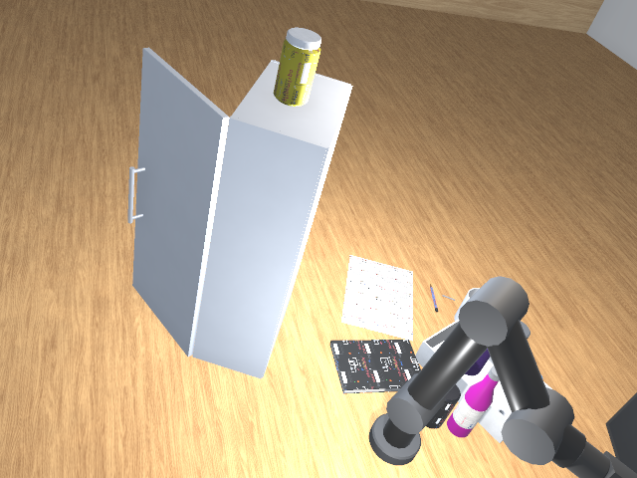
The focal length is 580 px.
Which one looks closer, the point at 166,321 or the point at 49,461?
the point at 49,461

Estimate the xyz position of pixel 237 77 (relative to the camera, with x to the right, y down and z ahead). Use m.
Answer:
(-0.367, -0.732, 2.625)

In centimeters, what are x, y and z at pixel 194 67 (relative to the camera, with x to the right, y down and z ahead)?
(-55.6, -77.0, 260.1)

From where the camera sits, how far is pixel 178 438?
4.135 feet

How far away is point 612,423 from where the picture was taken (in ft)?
4.59

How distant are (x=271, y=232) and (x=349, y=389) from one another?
522 millimetres

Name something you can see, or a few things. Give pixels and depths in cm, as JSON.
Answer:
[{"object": "book", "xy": [373, 364], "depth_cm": 152.6}, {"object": "jar", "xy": [297, 67], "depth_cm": 103.8}, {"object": "bottle", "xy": [473, 405], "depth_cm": 136.0}]

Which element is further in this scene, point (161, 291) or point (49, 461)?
point (161, 291)

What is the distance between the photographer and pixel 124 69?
2.44 meters

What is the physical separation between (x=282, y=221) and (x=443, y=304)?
84.4cm

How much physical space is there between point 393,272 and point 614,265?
36.45 inches

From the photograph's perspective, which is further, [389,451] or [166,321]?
[166,321]

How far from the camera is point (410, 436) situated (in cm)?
130.4

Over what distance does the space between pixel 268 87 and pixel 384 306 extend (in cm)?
82.7

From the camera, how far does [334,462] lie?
130.6cm

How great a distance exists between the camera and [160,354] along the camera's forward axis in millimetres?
1413

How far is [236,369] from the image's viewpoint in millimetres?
1425

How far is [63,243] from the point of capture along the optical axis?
1.61 meters
